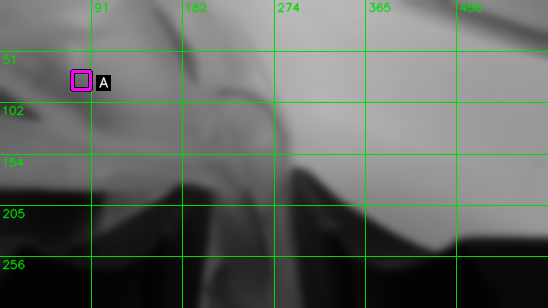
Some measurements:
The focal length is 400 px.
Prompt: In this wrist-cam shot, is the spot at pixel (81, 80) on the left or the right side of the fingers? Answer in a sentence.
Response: The lateral correction needed for the spot at pixel (81, 80) is to the left.

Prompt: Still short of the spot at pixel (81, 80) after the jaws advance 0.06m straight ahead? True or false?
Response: false

